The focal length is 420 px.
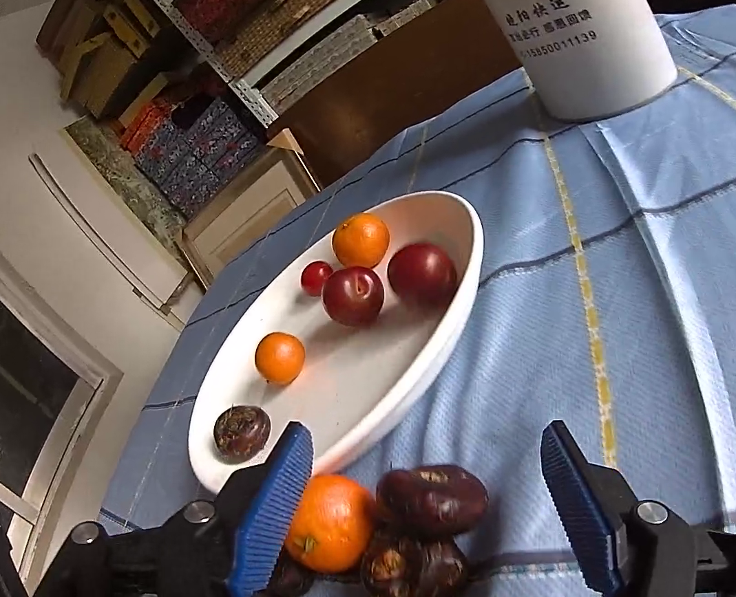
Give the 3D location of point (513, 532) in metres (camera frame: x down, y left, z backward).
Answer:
(0.086, -0.051, -0.132)

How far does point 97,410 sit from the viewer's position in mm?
1163

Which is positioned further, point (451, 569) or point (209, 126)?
point (209, 126)

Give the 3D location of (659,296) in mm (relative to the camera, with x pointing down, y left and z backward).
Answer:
(-2, -128, -155)

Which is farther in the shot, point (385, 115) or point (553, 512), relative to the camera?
point (385, 115)

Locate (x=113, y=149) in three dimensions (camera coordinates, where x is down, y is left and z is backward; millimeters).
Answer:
(-605, 1052, -1427)

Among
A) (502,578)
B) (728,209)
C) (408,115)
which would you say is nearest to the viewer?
(502,578)

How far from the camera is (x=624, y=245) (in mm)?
190

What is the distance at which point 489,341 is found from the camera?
210mm

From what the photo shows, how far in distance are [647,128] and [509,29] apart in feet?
0.48

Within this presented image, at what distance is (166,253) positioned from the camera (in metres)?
1.54

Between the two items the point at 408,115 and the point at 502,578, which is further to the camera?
the point at 408,115

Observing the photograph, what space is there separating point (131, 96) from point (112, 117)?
0.12 m

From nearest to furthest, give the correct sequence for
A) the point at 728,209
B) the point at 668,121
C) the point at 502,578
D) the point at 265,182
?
1. the point at 502,578
2. the point at 728,209
3. the point at 668,121
4. the point at 265,182

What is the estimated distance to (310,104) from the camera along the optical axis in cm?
116.6

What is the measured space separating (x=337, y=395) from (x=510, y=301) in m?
0.12

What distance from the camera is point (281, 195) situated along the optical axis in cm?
129.6

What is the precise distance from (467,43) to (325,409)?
1.05 meters

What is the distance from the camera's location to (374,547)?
0.477ft

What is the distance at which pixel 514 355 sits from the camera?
0.19m

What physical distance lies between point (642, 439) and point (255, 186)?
133.2 cm

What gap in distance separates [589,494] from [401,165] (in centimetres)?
49.5

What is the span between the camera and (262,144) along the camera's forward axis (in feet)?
4.46
